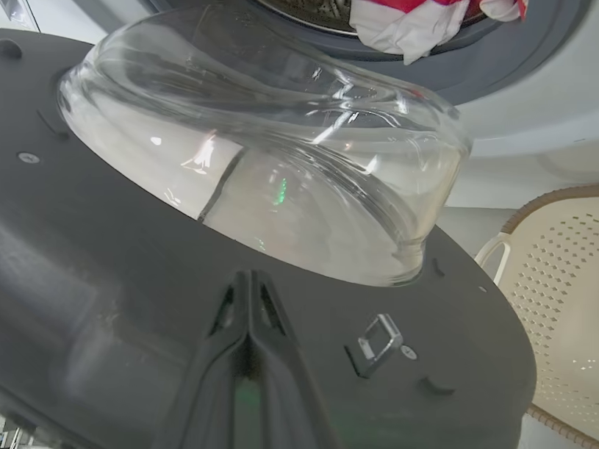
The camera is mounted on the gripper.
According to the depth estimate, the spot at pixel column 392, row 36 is sixteen inches from the camera.
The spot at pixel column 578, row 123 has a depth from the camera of thirteen inches.
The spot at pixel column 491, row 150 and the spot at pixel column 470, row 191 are six inches apart.
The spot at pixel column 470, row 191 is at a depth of twenty-three inches.
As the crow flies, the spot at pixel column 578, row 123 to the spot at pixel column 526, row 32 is four inches.
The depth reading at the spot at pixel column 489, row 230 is twenty-six inches.
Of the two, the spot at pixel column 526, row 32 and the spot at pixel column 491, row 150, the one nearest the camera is the spot at pixel column 526, row 32.
